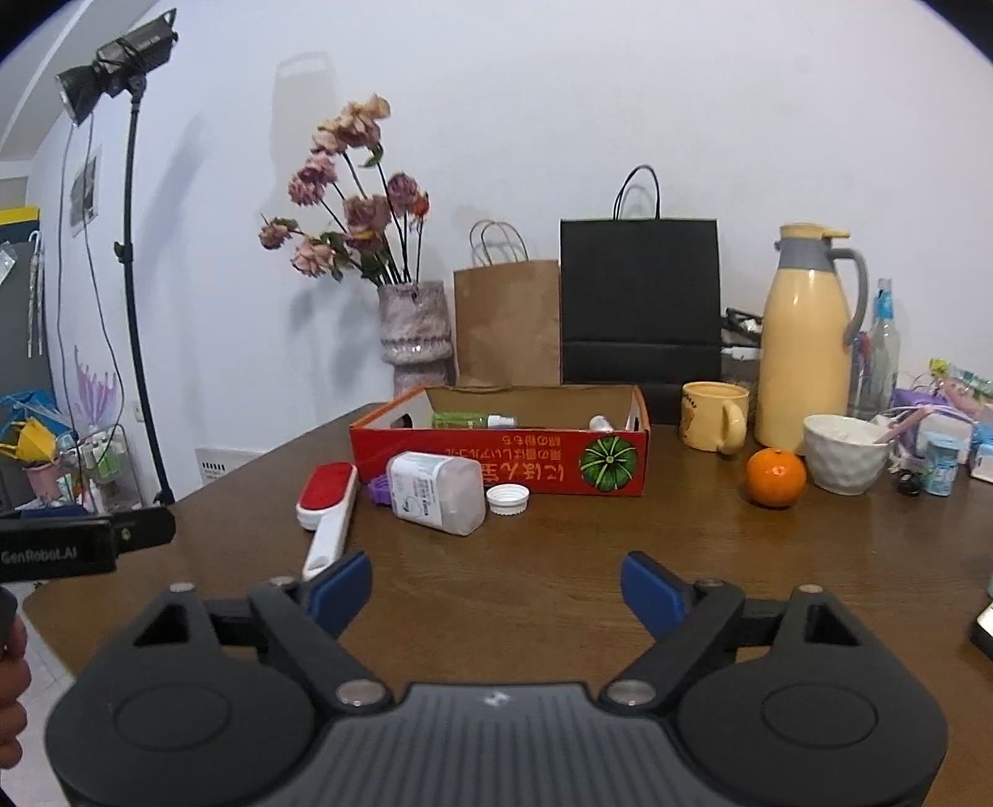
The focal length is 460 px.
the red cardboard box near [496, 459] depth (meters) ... 0.480
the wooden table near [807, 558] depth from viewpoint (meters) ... 0.316
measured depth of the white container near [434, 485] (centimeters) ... 39.4
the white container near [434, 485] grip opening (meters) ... 0.091
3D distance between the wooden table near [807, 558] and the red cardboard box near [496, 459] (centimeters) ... 31.8
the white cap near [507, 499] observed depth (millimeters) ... 443
